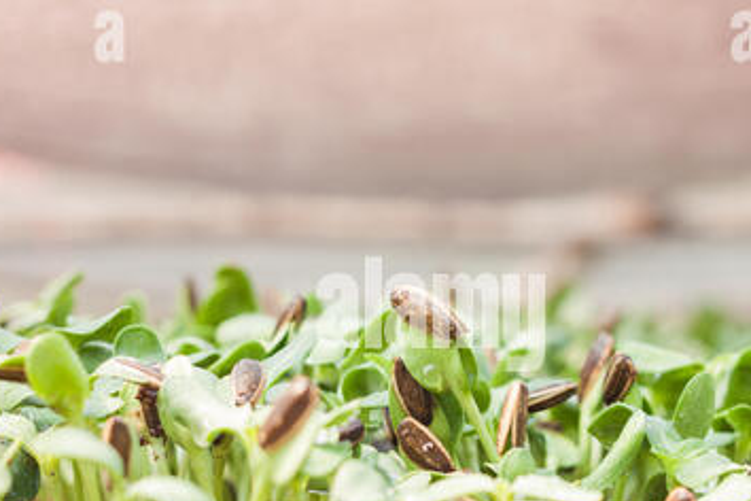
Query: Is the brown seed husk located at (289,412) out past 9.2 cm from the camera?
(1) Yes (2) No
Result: 1
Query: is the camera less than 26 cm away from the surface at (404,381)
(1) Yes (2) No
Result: 1
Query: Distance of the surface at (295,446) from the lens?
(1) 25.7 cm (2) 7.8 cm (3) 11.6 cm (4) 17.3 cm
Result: 4
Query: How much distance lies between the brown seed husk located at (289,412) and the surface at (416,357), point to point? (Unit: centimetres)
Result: 3.2 cm
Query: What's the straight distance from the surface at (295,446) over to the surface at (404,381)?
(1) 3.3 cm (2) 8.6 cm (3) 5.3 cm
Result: 1
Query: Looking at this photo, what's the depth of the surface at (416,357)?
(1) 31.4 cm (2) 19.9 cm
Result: 2
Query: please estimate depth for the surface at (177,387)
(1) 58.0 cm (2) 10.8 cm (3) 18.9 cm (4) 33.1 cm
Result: 3
